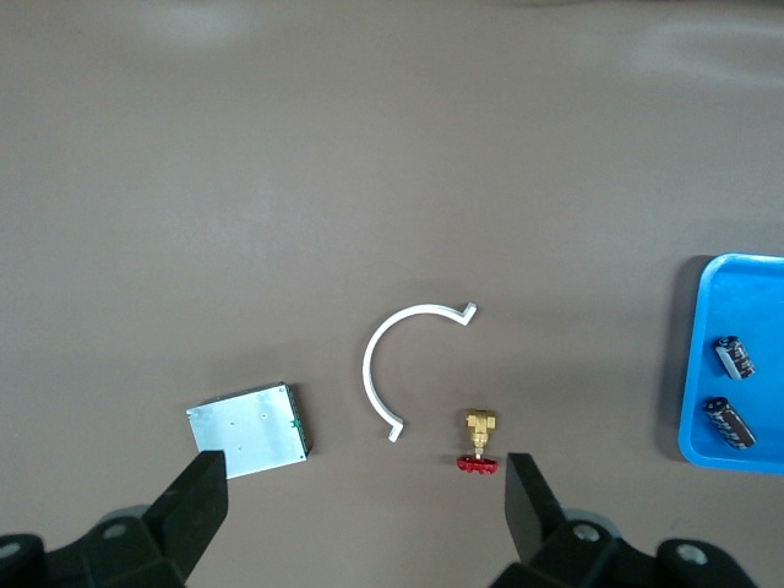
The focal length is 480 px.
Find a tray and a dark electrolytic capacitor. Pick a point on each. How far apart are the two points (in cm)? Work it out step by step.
Tray: at (741, 287), depth ≈ 58.3 cm
Dark electrolytic capacitor: at (719, 410), depth ≈ 56.7 cm
Gap in the image plane ≈ 15.4 cm
Depth gap = 58.3 - 56.7 = 1.6 cm
Straight-line distance = sqrt(gap in the image plane^2 + depth gap^2) = sqrt(15.4^2 + 1.6^2) = 15.5 cm
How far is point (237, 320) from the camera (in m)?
0.611
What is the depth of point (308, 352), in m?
0.611
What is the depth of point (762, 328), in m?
0.588
